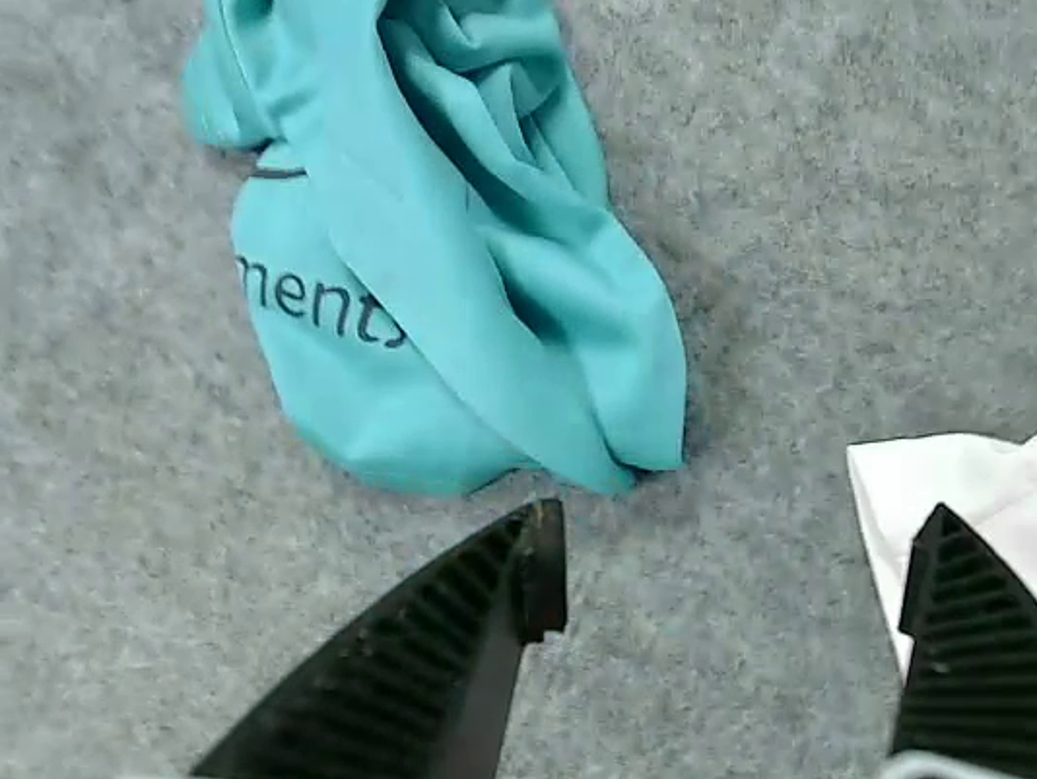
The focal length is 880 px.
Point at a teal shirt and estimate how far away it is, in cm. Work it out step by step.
Position in the image: (447, 220)
Edge pixels: (239, 264), (599, 148)
Span in the image = √((599 − 239)² + (264 − 148)²) = 378 px
Real span ≈ 11.6 cm
Depth = focal length × real span ÷ span in the image = 880 × 11.6 ÷ 378 = 27.0 cm
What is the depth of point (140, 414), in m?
0.292
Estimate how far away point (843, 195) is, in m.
0.282
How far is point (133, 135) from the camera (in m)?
0.301
